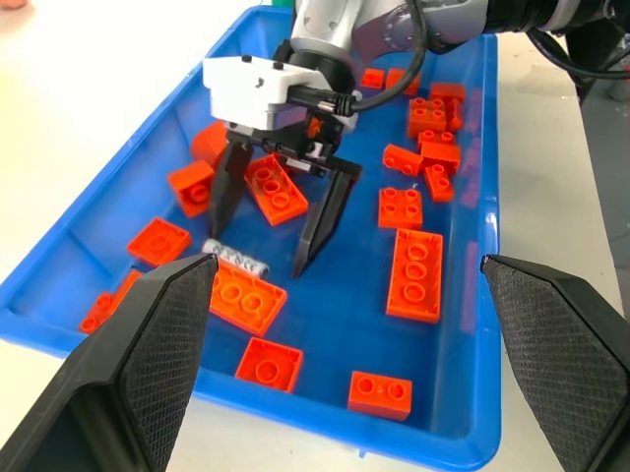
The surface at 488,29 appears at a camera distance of 0.233m.
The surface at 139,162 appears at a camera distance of 0.237m.
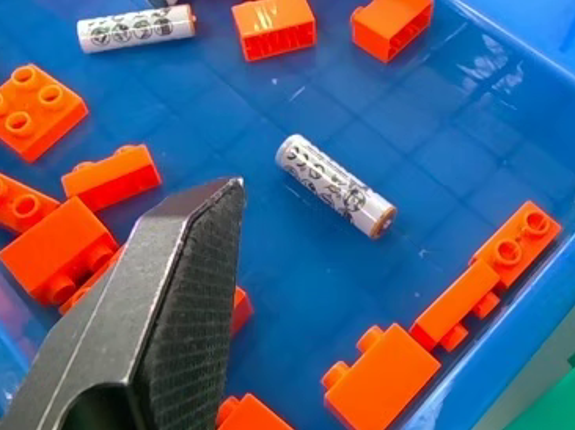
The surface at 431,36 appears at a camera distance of 0.254m.
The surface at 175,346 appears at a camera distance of 0.069m.
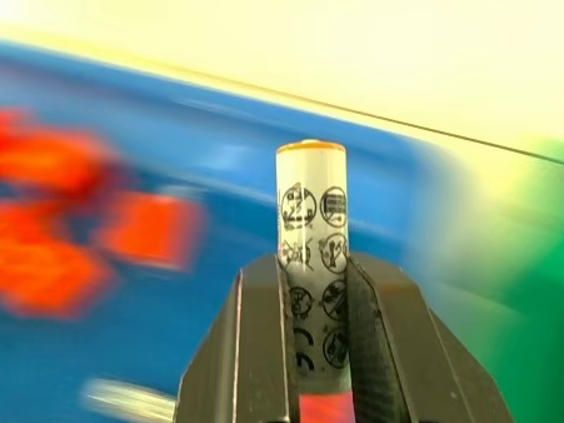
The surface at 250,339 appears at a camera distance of 0.067m.
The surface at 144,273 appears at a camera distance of 0.212m.
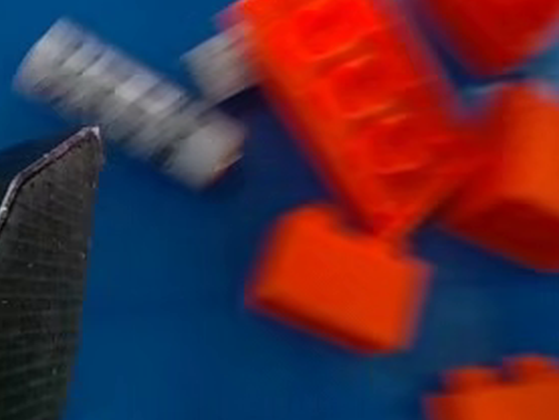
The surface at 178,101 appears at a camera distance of 0.165m.
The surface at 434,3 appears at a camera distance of 0.189m.
